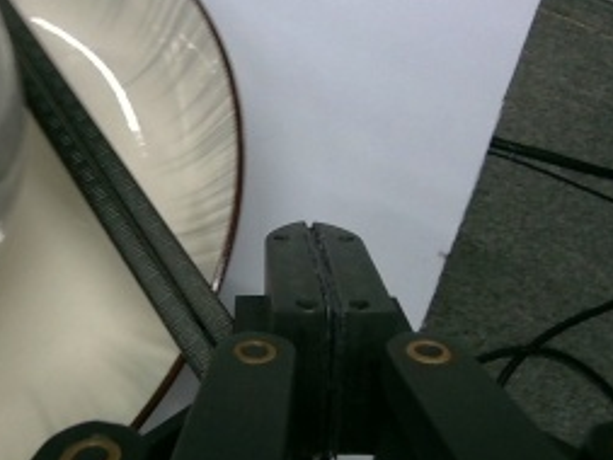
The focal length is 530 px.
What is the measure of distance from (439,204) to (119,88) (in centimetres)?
9.5

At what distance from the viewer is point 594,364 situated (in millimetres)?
842

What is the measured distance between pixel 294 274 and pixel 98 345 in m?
0.06

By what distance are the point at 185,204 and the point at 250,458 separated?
0.09 metres

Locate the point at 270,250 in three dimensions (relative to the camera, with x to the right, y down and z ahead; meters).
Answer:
(-0.007, 0.004, 0.103)

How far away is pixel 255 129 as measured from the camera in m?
0.15

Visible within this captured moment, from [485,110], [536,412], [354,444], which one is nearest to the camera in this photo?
[354,444]

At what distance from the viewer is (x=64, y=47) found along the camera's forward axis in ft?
0.47

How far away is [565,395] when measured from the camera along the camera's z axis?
81.9 cm

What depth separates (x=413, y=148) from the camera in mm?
158

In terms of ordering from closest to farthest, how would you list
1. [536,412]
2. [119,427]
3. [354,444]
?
[119,427]
[354,444]
[536,412]

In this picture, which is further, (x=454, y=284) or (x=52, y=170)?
(x=454, y=284)

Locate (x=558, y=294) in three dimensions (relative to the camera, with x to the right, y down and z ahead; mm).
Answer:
(396, 102, 864)

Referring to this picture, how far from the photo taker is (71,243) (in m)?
0.13

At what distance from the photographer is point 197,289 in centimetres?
9.1

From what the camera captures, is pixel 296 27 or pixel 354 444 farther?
pixel 296 27

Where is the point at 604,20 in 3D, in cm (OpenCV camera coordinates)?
(57.0, -40.4, 106.1)

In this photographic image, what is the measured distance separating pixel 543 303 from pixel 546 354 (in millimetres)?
78

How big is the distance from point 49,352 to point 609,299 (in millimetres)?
929

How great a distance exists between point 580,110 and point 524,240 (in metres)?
0.29

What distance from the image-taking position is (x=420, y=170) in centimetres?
15.6

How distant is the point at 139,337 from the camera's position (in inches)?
5.02
